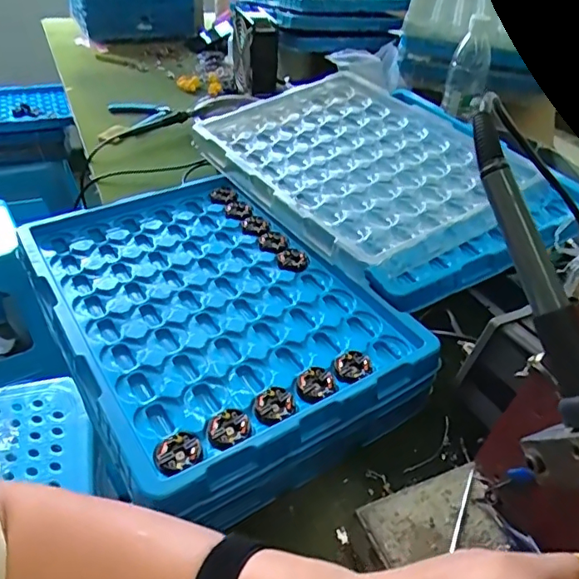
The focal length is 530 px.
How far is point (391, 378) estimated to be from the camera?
0.425 meters

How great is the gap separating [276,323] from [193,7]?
117.3 centimetres

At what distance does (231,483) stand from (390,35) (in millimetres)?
1018

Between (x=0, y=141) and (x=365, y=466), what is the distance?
1.423 meters

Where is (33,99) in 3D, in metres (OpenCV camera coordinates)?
(-0.741, -0.551, 1.523)

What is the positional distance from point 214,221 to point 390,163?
8.98 inches

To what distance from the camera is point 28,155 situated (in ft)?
4.893

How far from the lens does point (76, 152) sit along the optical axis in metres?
1.514

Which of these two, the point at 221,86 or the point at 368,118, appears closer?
the point at 368,118

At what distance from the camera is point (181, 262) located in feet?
1.809

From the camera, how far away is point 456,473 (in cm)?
38.5

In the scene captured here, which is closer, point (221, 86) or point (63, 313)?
point (63, 313)

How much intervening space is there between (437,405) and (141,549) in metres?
0.308

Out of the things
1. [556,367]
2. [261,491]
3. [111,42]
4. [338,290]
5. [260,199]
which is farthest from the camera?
[111,42]

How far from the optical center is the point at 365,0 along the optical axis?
1122mm

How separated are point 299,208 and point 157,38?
98.0 cm

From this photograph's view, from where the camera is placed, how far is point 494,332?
15.11 inches

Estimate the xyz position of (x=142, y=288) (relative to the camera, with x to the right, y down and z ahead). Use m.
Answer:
(-0.144, -0.001, 0.517)

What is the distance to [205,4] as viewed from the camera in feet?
4.538

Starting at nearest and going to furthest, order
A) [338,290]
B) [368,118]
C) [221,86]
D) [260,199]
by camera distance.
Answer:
[338,290] < [260,199] < [368,118] < [221,86]

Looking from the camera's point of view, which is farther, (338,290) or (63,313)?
(338,290)

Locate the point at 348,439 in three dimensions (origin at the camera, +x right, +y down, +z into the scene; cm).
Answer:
(4.8, 12.3, 42.9)

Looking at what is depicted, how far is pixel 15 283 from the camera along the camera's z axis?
117.5 cm
